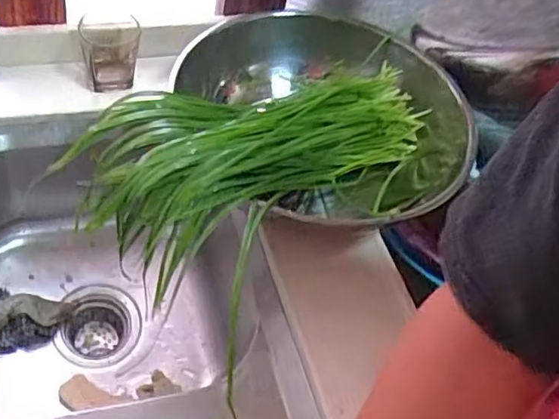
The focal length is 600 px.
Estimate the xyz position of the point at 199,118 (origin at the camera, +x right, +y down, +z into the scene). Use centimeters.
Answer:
(-8.2, -9.4, 60.2)

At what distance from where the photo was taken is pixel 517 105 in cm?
70.4

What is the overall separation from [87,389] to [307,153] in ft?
1.241

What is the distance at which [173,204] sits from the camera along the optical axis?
51.2 centimetres

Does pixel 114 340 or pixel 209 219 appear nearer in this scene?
pixel 209 219

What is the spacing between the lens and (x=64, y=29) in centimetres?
70.0

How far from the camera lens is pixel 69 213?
79.2cm

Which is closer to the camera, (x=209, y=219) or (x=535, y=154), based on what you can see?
(x=535, y=154)

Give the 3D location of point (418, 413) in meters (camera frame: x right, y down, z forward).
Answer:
(0.081, 0.122, 0.395)

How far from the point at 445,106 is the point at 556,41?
13.1 cm

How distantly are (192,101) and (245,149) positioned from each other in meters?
0.107

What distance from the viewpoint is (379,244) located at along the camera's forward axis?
64.5 cm

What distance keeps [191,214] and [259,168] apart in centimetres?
8.6

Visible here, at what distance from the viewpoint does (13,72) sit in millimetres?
706

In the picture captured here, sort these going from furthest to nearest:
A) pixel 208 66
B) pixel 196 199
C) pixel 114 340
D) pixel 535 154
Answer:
pixel 114 340 > pixel 208 66 > pixel 196 199 > pixel 535 154

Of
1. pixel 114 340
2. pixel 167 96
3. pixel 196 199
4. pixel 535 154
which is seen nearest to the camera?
pixel 535 154

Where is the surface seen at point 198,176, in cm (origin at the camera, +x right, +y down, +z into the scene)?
(-7.3, -3.0, 52.4)

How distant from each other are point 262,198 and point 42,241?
39.6 centimetres

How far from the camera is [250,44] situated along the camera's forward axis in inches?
27.95

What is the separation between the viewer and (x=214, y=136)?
551 millimetres

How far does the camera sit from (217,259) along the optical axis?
75.2cm

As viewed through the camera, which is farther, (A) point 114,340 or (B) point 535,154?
(A) point 114,340

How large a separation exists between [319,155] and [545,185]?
0.290 m
